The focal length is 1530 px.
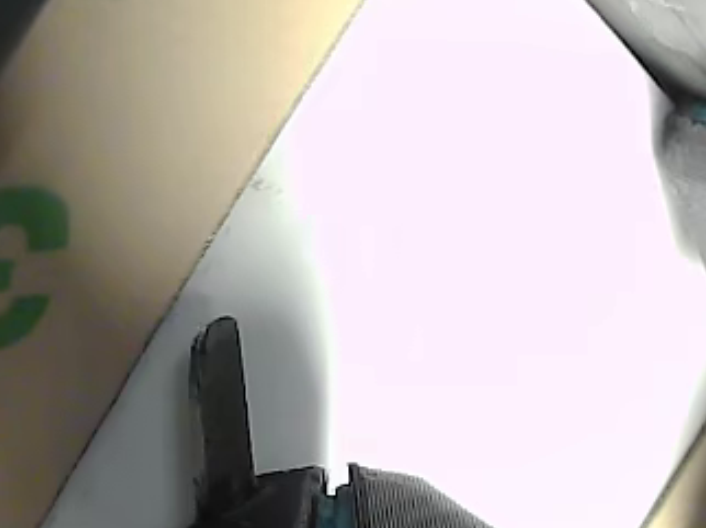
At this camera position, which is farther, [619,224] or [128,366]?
[619,224]

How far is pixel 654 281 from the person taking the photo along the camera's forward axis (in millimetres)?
162

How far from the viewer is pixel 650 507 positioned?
0.619 ft

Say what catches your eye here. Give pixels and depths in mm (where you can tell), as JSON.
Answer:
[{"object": "white panel", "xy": [470, 233], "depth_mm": 133}, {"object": "protective film", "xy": [9, 255]}]

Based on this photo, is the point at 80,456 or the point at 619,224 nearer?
the point at 80,456

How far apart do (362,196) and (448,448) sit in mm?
36

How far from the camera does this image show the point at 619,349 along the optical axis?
0.16 m

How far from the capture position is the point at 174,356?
11.3cm

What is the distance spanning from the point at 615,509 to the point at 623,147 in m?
0.06

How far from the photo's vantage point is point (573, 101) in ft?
0.45

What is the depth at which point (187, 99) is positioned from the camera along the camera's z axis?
101mm

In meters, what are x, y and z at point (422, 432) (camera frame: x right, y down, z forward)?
(0.006, 0.016, 0.142)

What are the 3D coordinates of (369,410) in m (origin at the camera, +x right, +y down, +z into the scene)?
(0.001, 0.013, 0.135)

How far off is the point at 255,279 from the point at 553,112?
0.04 m

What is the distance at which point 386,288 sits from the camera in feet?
0.42

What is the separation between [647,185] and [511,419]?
0.03 metres

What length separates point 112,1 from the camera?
9.2 cm
